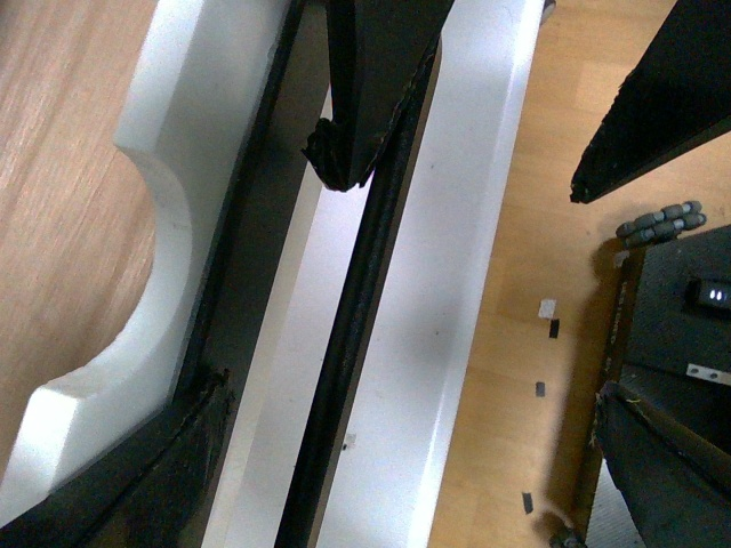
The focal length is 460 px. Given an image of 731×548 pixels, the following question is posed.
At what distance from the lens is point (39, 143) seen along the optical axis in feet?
0.507

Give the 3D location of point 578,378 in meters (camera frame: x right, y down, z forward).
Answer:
(0.421, 0.193, 0.894)

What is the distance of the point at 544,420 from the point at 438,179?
2.594 feet

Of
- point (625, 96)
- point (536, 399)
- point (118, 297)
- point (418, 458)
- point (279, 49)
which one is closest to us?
point (279, 49)

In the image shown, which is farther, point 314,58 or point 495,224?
point 495,224

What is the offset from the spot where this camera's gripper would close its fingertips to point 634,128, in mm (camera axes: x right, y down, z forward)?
(60, -61, 15)

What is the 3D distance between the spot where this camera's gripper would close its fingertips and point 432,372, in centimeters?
14.9

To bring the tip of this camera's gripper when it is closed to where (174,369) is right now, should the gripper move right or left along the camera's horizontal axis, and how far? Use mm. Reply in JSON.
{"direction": "left", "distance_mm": 47}

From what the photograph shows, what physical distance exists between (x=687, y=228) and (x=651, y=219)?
0.070 meters

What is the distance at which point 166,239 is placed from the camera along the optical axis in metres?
0.086

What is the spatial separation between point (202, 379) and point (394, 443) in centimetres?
17.4

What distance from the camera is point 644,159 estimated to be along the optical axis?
0.372 feet

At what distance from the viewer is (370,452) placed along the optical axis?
24.9 centimetres

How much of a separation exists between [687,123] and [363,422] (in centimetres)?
20.1

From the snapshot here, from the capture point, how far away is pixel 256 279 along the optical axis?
0.347ft

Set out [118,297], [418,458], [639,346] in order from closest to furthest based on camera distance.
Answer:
1. [118,297]
2. [418,458]
3. [639,346]

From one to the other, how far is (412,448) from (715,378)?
748mm

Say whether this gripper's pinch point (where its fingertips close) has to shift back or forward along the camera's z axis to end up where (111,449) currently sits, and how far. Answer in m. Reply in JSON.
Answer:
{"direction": "back", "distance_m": 0.024}

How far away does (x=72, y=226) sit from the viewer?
149 mm

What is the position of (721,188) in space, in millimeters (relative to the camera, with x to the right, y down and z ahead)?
(697, -180, 883)

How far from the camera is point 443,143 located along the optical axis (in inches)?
10.24

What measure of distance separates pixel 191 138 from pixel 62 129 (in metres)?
0.110

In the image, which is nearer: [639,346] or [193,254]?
[193,254]

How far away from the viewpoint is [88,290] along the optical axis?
14.5cm

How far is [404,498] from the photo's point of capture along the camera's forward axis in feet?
0.793

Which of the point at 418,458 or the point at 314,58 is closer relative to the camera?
the point at 314,58

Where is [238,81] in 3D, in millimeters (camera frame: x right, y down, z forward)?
(-24, -38, 86)
